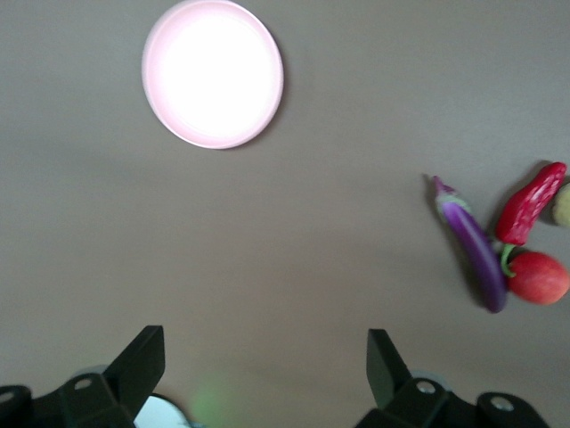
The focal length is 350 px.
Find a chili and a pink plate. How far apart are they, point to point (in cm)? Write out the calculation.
Chili: at (521, 211), depth: about 49.2 cm
Pink plate: at (212, 67), depth: about 49.8 cm
Offset in the image plane: about 49.2 cm
Depth offset = 49.8 - 49.2 = 0.6 cm
Distance = sqrt(offset in the image plane^2 + depth offset^2) = sqrt(49.2^2 + 0.6^2) = 49.2 cm
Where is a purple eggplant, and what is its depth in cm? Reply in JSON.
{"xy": [454, 209], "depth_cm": 49.9}
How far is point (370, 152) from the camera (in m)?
0.518
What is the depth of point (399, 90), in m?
0.492
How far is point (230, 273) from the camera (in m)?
0.588
